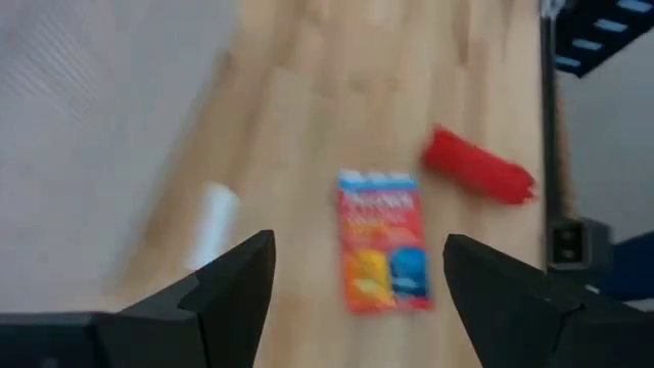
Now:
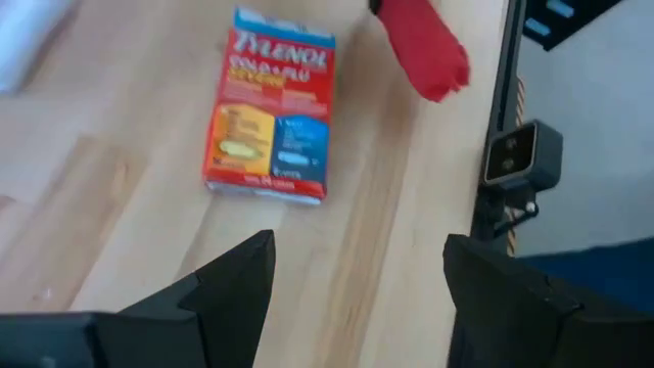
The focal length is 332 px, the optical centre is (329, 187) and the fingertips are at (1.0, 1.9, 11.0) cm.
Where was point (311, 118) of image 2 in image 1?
[409, 247]
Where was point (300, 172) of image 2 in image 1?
[412, 292]
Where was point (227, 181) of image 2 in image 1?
[366, 310]
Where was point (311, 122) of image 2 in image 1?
[410, 251]
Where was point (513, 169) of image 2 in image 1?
[573, 259]
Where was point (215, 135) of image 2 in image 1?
[348, 277]
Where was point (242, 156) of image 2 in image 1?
[371, 290]
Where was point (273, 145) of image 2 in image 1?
[388, 276]
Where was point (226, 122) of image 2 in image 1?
[353, 264]
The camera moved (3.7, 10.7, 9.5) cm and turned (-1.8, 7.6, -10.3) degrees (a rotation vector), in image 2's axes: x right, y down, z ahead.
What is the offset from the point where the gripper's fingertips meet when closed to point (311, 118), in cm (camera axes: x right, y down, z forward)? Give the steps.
Match in image 1: (409, 247)
Lens distortion: small
Corrected for the turn = (409, 247) rotated by (1.8, -7.6, 10.3) degrees = (353, 244)
Shift in y = 244 - 118 = 126 px
Pixels from centre = 244 - 187 = 57 px
Depth = (focal length * move down - pixels from centre * move ahead) / shift = (332 * 10.7 - 57 * 9.5) / 126 = (3552.4 - 541.5) / 126 = 3010.9 / 126 = 23.9 cm
Right of the camera = (x - centre x) * depth / focal length = (311 - 329) * 23.9 / 332 = -1.3 cm
Down from the camera = (y - centre y) * depth / focal length = (118 - 187) * 23.9 / 332 = -5.0 cm
Offset = (right, down, depth) - fingertips = (-1.3, -5.0, 23.9) - (1.0, 1.9, 11.0) = (-2.3, -6.9, 12.9) cm
Between the fingers? no
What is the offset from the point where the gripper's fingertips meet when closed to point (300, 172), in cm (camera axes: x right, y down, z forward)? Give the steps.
Match in image 1: (412, 292)
Lens distortion: small
Corrected for the turn = (412, 292) rotated by (1.8, -7.6, 10.3) degrees = (348, 288)
Shift in y = 288 - 172 = 116 px
Pixels from centre = 288 - 187 = 101 px
Depth = (focal length * move down - pixels from centre * move ahead) / shift = (332 * 10.7 - 101 * 9.5) / 116 = (3552.4 - 959.5) / 116 = 2592.9 / 116 = 22.4 cm
Right of the camera = (x - centre x) * depth / focal length = (300 - 329) * 22.4 / 332 = -2.0 cm
Down from the camera = (y - centre y) * depth / focal length = (172 - 187) * 22.4 / 332 = -1.0 cm
Offset = (right, down, depth) - fingertips = (-2.0, -1.0, 22.4) - (1.0, 1.9, 11.0) = (-3.0, -2.9, 11.4) cm
Between the fingers? no
